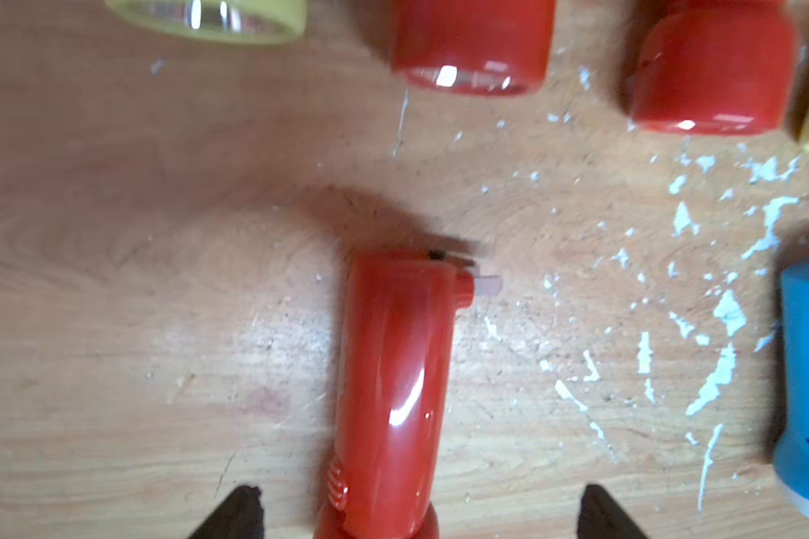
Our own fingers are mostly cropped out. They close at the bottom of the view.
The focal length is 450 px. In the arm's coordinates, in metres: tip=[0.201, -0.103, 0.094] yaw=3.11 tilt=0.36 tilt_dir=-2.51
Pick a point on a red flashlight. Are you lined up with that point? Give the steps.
Red flashlight: at (385, 391)
Spot straight below the gripper: (374, 393)
Error right in the image ~ 0.003 m
Error up in the image ~ 0.001 m
Image right, in the arm's axes = (cos(yaw), sin(yaw)) = (cos(3.11), sin(3.11)) = (-1.000, 0.032)
Image up, in the arm's axes = (-sin(yaw), cos(yaw)) = (-0.032, -1.000)
Move = error right * image right + error up * image up = 0.003 * (-1.000, 0.032) + 0.001 * (-0.032, -1.000) = (-0.003, -0.001) m
Goal = tip + move = (0.201, -0.103) + (-0.003, -0.001) = (0.198, -0.104) m
Distance to move = sqrt((-0.003)**2 + (-0.001)**2) = 0.003 m
Lined up (within 0.02 m)? 0.003 < 0.02, so yes
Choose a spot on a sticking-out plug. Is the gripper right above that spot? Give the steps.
Sticking-out plug: at (485, 284)
Spot straight below the gripper: (374, 393)
Error right in the image ~ 0.050 m
Error up in the image ~ 0.018 m
Image right, in the arm's axes = (cos(yaw), sin(yaw)) = (cos(3.11), sin(3.11)) = (-1.000, 0.032)
Image up, in the arm's axes = (-sin(yaw), cos(yaw)) = (-0.032, -1.000)
Move = error right * image right + error up * image up = 0.050 * (-1.000, 0.032) + 0.018 * (-0.032, -1.000) = (-0.051, -0.016) m
Goal = tip + move = (0.201, -0.103) + (-0.051, -0.016) = (0.150, -0.119) m
Distance to move = sqrt((-0.051)**2 + (-0.016)**2) = 0.053 m
Lined up (within 0.02 m)? 0.053 >= 0.02, so no
